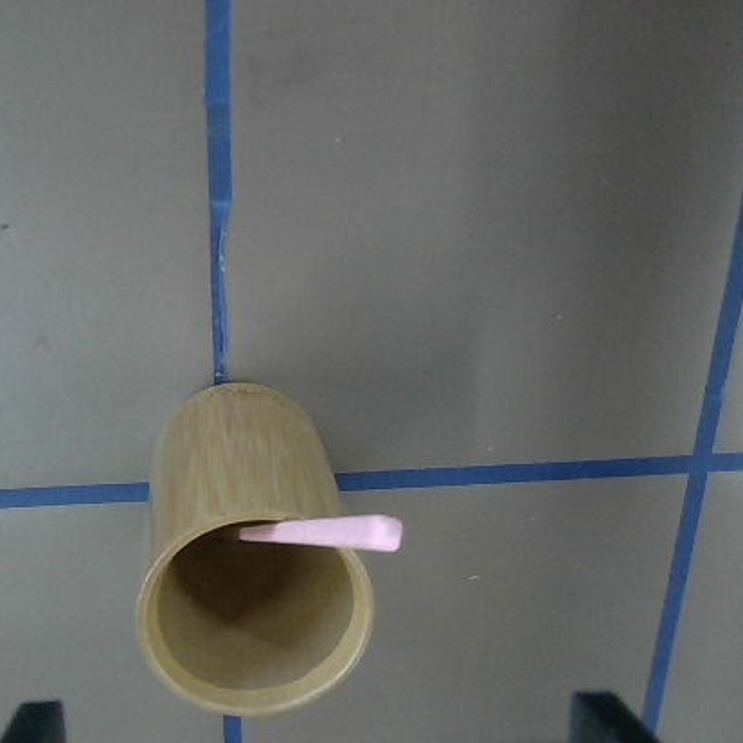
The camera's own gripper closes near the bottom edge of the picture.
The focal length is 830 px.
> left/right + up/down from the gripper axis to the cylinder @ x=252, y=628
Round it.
left: 1 centimeter, down: 4 centimeters
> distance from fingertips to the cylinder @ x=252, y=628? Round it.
approx 17 centimeters
